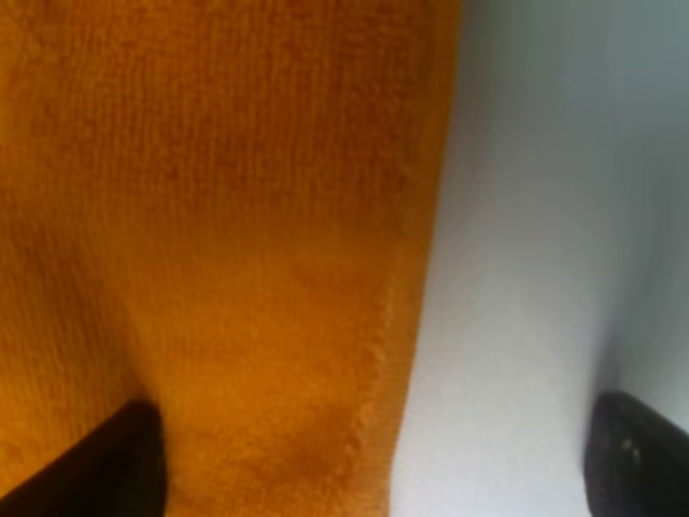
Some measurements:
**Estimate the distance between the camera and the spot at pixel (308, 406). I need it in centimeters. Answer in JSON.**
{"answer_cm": 12}

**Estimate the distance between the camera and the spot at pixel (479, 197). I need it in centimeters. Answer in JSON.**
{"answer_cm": 11}

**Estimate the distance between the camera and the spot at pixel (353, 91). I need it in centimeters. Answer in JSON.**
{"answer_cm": 10}

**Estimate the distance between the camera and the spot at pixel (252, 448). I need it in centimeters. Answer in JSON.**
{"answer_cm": 12}

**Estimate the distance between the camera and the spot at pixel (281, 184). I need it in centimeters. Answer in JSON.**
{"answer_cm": 11}

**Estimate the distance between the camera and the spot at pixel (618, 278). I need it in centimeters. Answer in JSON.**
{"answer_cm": 11}

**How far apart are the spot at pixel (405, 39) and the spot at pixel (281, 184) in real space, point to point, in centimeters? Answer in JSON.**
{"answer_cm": 3}

